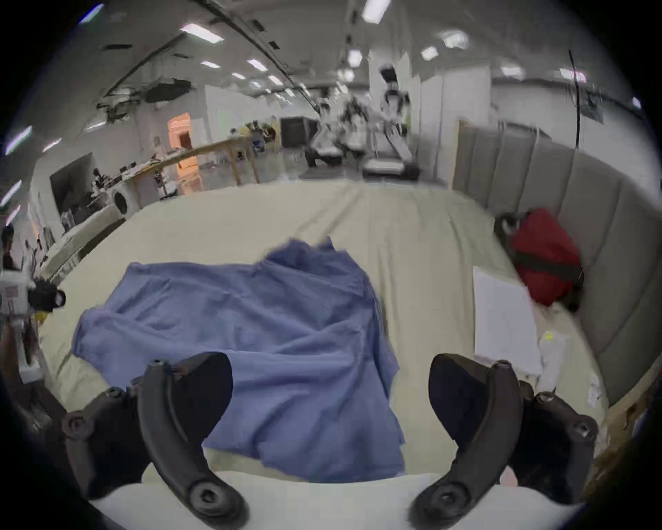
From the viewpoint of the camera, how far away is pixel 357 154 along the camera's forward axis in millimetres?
4109

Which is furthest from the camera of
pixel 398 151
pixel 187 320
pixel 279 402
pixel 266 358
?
pixel 398 151

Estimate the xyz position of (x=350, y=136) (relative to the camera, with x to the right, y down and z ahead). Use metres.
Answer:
(0.453, -3.082, 4.020)

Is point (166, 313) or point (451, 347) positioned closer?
point (451, 347)

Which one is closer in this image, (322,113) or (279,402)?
(279,402)

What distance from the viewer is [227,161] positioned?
550.6cm

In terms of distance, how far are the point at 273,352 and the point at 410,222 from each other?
18.62 inches

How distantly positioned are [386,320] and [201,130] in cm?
233.2

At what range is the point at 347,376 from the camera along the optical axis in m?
0.198

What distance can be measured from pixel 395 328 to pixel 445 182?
3.040 metres

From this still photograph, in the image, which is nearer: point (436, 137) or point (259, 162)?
point (436, 137)

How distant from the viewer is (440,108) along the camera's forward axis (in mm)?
2027

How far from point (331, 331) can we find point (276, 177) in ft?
11.421

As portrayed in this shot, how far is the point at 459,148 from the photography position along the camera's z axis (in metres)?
0.699

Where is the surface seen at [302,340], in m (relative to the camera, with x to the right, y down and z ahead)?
(-0.037, 0.094, 0.234)

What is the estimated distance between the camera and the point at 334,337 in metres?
0.236

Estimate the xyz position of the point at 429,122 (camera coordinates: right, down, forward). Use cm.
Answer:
(166.4, -243.1, 247.0)

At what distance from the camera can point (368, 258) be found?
1.270 ft

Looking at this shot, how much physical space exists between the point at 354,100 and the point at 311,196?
1762mm

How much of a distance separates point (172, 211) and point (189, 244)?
523 mm

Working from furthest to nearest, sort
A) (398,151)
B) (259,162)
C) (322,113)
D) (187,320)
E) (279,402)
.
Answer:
(259,162)
(322,113)
(398,151)
(187,320)
(279,402)

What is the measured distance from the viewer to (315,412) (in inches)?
6.58

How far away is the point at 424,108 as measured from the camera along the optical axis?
2.494 metres
